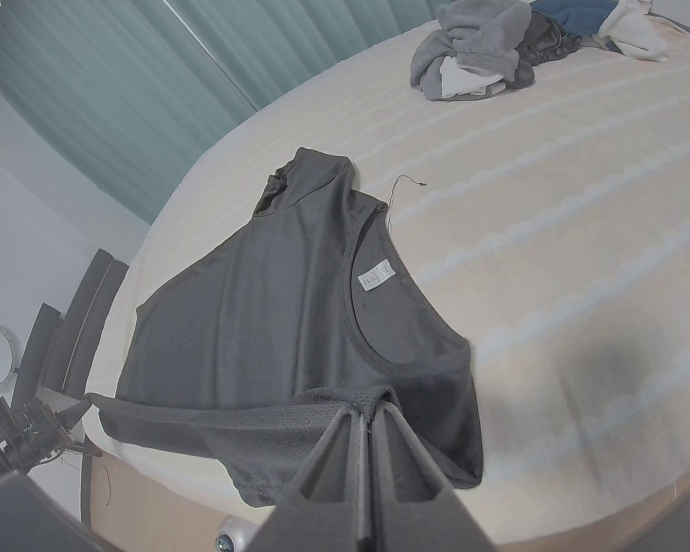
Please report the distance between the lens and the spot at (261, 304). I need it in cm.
28.9 cm
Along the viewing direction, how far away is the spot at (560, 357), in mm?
125 mm
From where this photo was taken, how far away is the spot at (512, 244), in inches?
7.1 in
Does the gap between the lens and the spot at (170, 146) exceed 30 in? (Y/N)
Y
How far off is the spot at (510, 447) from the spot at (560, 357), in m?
0.065 m
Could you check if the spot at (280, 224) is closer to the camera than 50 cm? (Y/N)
Y
